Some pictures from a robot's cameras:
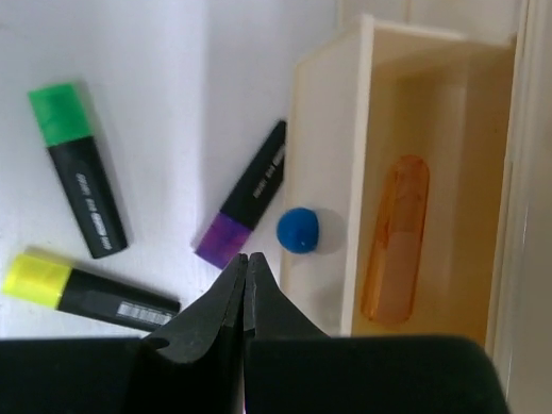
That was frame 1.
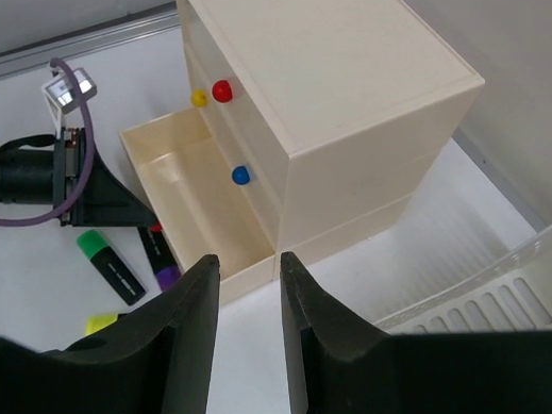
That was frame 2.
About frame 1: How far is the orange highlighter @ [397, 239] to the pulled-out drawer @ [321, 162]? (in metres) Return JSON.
{"result_m": 0.068}
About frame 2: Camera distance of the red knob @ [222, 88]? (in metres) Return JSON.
{"result_m": 0.349}
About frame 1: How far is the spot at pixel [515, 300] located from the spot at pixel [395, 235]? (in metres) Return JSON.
{"result_m": 0.071}
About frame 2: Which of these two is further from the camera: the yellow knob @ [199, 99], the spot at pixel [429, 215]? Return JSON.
{"result": "spot at pixel [429, 215]"}
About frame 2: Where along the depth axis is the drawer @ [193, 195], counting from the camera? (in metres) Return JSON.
{"result_m": 0.534}
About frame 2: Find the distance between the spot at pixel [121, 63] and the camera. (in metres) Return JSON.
{"result_m": 0.645}
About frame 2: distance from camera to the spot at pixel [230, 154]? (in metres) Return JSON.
{"result_m": 0.439}
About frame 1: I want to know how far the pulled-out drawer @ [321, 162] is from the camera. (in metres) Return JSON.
{"result_m": 0.163}
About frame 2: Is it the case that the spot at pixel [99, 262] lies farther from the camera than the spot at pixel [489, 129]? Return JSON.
{"result": false}
